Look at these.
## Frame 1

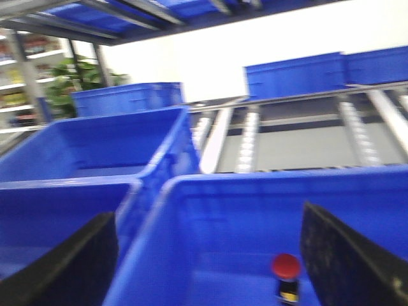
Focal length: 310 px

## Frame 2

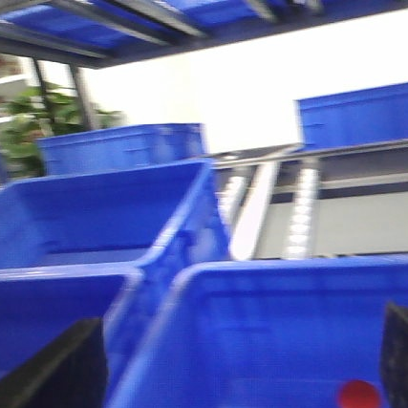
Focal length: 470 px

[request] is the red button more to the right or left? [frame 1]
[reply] Right.
